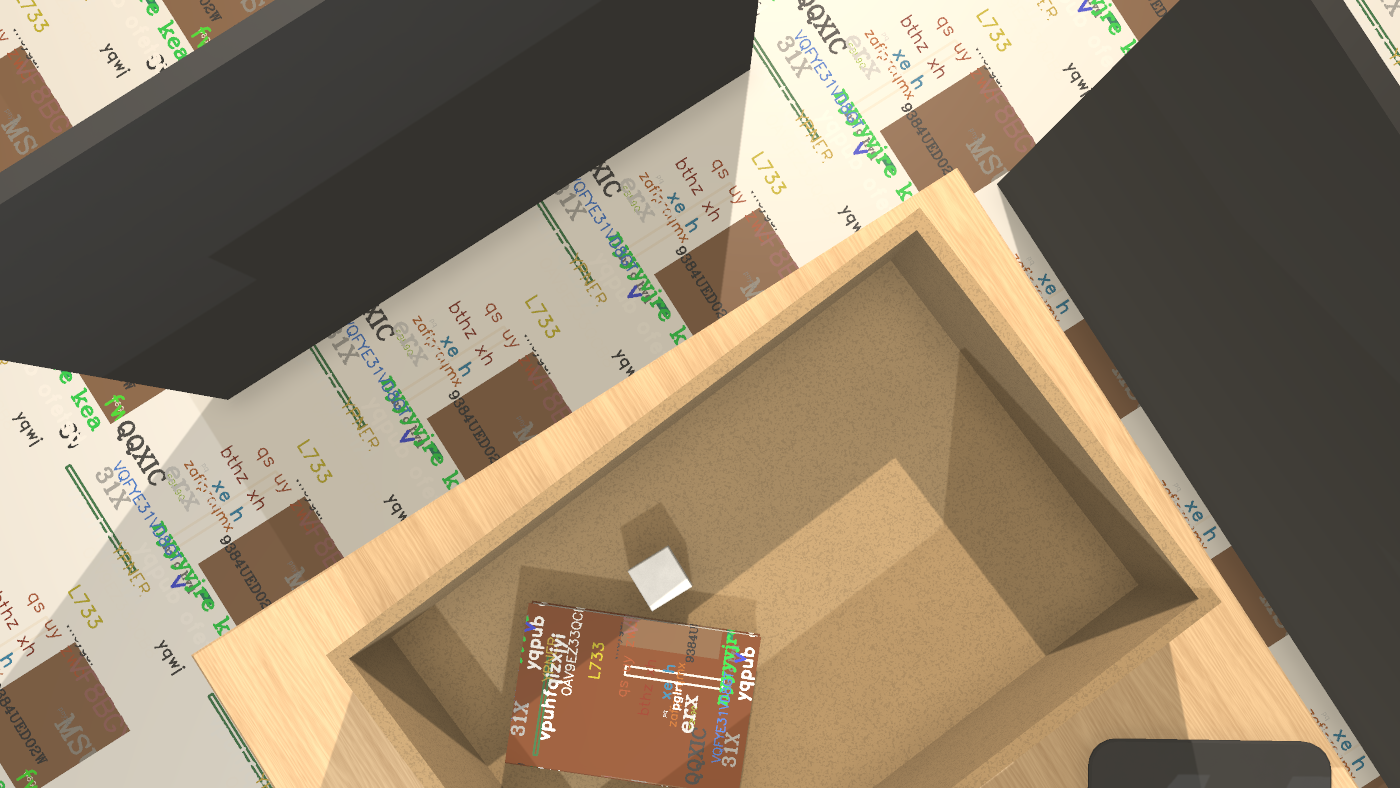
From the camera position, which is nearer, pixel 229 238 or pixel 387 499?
pixel 229 238

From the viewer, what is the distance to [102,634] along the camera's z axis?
106.01 inches

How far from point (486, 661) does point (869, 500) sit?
380 millimetres

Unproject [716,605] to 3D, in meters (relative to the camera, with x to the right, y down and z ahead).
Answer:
(0.015, 0.193, 1.793)

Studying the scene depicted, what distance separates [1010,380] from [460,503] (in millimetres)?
513

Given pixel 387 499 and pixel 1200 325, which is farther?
pixel 387 499

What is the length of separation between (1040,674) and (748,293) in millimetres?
1081

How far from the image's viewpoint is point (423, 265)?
2.64m

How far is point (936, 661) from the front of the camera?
1.79 metres

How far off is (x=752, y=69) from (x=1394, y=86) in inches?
54.29

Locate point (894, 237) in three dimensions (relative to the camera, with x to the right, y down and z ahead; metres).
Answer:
(0.158, -0.127, 1.590)

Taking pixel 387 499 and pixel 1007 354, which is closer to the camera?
pixel 1007 354

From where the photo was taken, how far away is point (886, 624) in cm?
179.2

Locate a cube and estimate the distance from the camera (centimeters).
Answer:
(660, 578), 175.2 centimeters

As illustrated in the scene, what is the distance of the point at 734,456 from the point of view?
5.902 feet

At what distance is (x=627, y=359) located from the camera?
2710 millimetres

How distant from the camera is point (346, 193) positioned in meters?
2.02

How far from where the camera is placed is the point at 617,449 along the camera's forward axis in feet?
5.19
